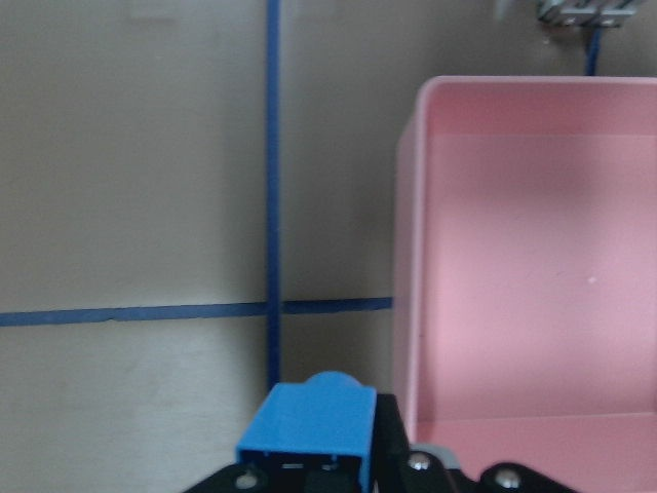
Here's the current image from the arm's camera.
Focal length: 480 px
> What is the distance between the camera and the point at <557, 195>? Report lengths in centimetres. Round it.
36 centimeters
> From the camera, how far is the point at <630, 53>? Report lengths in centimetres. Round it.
37 centimeters
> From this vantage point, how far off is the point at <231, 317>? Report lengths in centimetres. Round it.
35 centimeters
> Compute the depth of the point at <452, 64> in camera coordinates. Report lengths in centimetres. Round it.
36 centimeters
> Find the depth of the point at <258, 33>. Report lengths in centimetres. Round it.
35 centimeters
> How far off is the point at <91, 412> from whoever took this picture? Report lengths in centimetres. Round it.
35 centimeters
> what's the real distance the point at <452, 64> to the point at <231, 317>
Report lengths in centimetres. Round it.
25 centimeters
